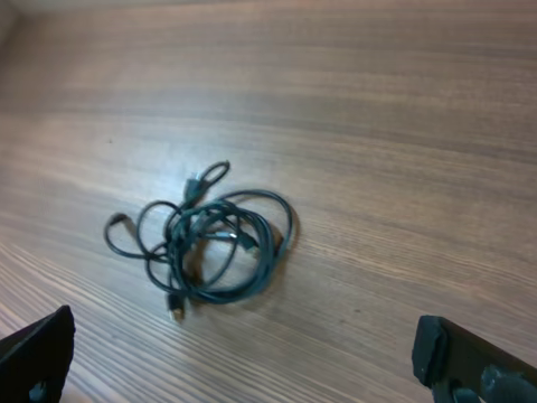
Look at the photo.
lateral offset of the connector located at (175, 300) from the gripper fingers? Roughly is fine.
For the fingers to line up with the connector located at (175, 300), the hand should shift 9 centimeters left.

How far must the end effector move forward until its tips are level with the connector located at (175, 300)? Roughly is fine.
Only counting the approach direction, the connector located at (175, 300) is forward of the fingertip plane by 27 centimeters.

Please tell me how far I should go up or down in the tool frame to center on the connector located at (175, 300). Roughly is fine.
The up/down move of the end effector in its own frame that lines it up with the connector located at (175, 300) is 21 centimeters down.

